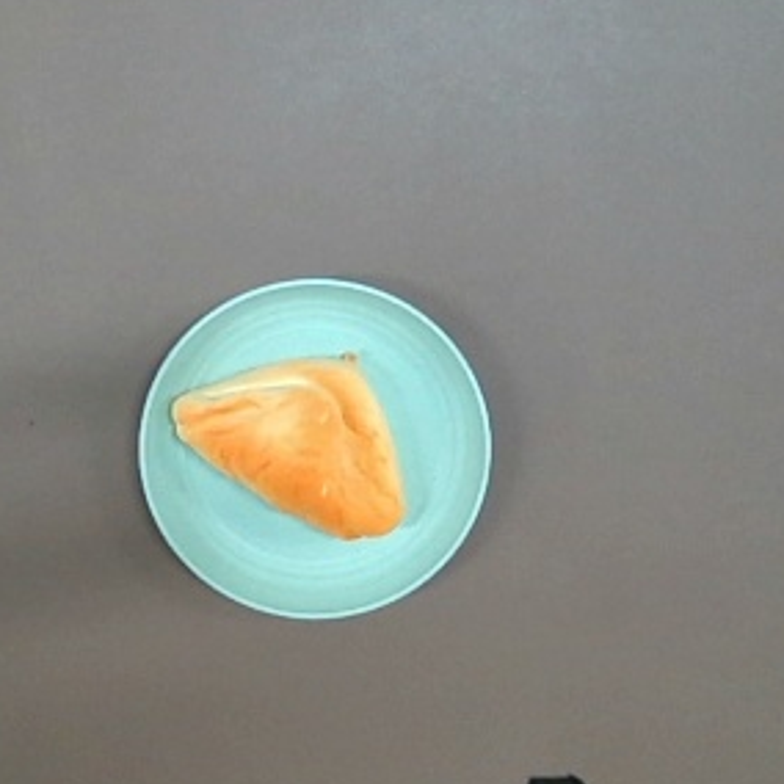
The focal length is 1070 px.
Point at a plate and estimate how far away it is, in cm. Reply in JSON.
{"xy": [269, 561], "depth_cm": 62.8}
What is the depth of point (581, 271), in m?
0.604
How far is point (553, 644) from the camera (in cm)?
65.0
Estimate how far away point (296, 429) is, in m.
0.586
